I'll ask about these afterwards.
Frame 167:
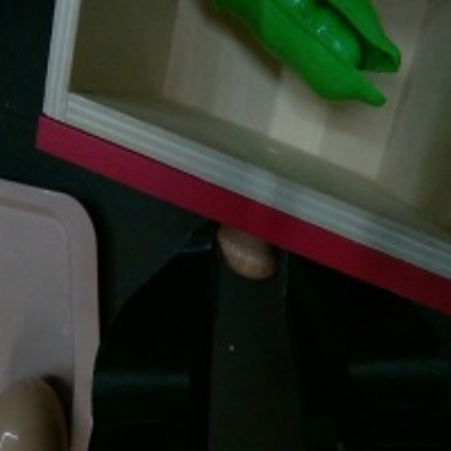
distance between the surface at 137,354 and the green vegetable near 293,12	9 cm.
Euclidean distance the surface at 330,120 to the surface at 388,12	4 cm.
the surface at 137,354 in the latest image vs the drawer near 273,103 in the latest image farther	The drawer near 273,103 in the latest image.
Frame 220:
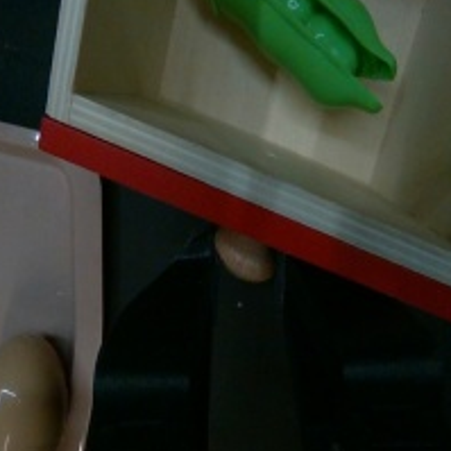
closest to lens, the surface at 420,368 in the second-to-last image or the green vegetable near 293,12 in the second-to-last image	The surface at 420,368 in the second-to-last image.
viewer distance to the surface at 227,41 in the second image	14 cm.
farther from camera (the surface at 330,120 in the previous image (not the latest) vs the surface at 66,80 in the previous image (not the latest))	The surface at 330,120 in the previous image (not the latest).
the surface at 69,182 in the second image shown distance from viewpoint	16 cm.
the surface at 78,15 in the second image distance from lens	8 cm.
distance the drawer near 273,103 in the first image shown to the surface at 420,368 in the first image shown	10 cm.
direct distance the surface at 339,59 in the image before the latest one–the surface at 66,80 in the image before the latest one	9 cm.
